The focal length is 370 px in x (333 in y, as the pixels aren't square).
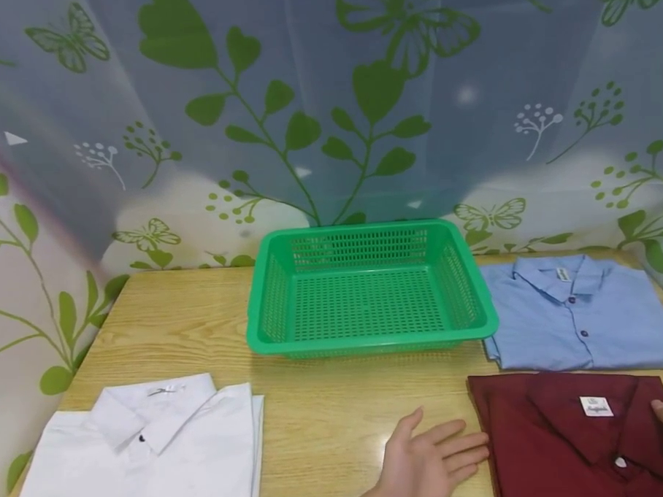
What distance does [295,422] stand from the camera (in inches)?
20.16

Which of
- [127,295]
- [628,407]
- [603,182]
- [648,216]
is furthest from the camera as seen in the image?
[127,295]

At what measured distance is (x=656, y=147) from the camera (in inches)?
19.83

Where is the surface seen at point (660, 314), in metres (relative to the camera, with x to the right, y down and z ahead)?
(0.521, 0.116, 0.560)

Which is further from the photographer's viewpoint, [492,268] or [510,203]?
[492,268]

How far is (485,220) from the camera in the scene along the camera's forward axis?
2.066ft

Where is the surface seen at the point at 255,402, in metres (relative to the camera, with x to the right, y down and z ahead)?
(-0.108, 0.244, 0.525)

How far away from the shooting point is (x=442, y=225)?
638 mm

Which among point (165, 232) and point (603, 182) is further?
point (165, 232)

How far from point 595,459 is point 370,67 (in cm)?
57.9

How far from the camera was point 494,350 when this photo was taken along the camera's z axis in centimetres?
54.6

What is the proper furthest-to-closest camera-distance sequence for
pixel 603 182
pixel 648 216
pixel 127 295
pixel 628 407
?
pixel 127 295, pixel 648 216, pixel 603 182, pixel 628 407

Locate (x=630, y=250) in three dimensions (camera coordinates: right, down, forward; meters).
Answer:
(0.584, 0.004, 0.695)

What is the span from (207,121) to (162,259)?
35.6 centimetres

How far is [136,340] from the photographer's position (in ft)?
2.09

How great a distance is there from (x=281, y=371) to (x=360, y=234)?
0.29m

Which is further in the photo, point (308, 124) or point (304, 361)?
point (304, 361)

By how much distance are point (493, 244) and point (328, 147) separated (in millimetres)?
387

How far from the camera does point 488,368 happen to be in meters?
0.55

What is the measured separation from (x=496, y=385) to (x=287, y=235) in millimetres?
417

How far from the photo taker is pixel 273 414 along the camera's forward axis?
0.52 meters

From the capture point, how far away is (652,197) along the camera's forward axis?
553 millimetres

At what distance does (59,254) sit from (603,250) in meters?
0.97
